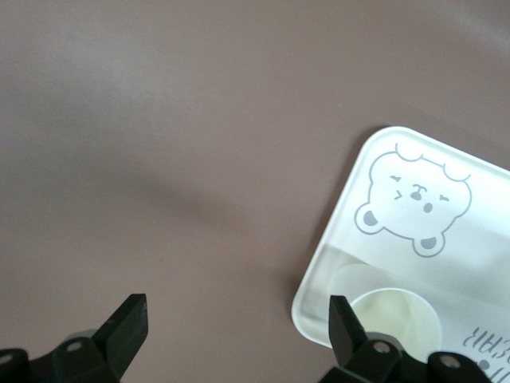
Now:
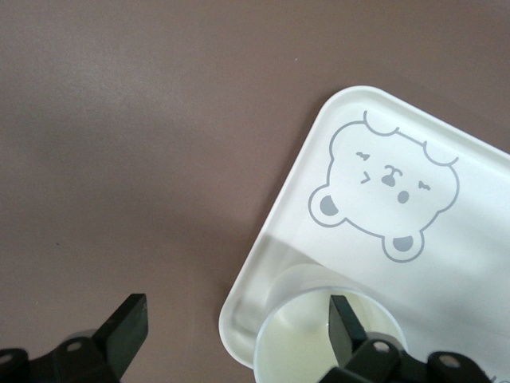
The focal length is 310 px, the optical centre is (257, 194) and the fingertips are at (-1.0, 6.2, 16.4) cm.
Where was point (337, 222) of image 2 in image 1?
[377, 230]
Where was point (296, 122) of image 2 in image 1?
[342, 155]
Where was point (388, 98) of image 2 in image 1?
[415, 135]
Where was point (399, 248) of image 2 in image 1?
[426, 247]
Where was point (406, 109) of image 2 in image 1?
[429, 142]
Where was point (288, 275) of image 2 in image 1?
[341, 274]
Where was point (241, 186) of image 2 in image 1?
[302, 207]
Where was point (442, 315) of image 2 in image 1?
[459, 295]
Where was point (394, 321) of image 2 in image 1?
[429, 307]
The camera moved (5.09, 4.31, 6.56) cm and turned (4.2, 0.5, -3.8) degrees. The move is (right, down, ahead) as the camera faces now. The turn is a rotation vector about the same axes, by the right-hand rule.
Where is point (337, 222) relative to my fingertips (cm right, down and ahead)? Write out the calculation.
In image 1: (377, 230)
Lens distortion: small
With the camera's turn undone = (377, 230) rotated by (-4.2, -0.5, 3.8) degrees = (372, 261)
Shift in y = 261 − 222 = 39 px
Pixels from centre = 261 − 194 = 67 px
Depth = (focal length × move down − pixels from centre × move ahead) ÷ shift = (310 × 4.31 − 67 × 6.56) ÷ 39 = (1336.1 − 439.52) ÷ 39 = 896.58 ÷ 39 = 23.0 cm
Right of the camera = (x − centre x) × depth ÷ focal length = (337 − 257) × 23.0 ÷ 310 = 5.9 cm
Down from the camera = (y − centre y) × depth ÷ focal length = (222 − 194) × 23.0 ÷ 310 = 2.1 cm
Offset = (right, down, depth) − fingertips = (5.9, 2.1, 23.0) − (-1.0, 6.2, 16.4) = (6.9, -4.1, 6.6) cm
If I closed now, would that point be between the fingertips? no
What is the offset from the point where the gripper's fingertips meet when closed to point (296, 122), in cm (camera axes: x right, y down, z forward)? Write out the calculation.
In image 1: (342, 155)
Lens distortion: small
With the camera's turn undone = (342, 155) rotated by (-4.2, -0.5, 3.8) degrees = (340, 184)
Shift in y = 184 − 122 = 62 px
Pixels from centre = 184 − 194 = -10 px
Depth = (focal length × move down − pixels from centre × move ahead) ÷ shift = (310 × 4.31 − (-10) × 6.56) ÷ 62 = (1336.1 − (-65.6)) ÷ 62 = 1401.7 ÷ 62 = 22.6 cm
Right of the camera = (x − centre x) × depth ÷ focal length = (296 − 257) × 22.6 ÷ 310 = 2.8 cm
Down from the camera = (y − centre y) × depth ÷ focal length = (122 − 194) × 22.6 ÷ 310 = -5.2 cm
Offset = (right, down, depth) − fingertips = (2.8, -5.2, 22.6) − (-1.0, 6.2, 16.4) = (3.8, -11.4, 6.2) cm
If I closed now, would that point be between the fingertips? no
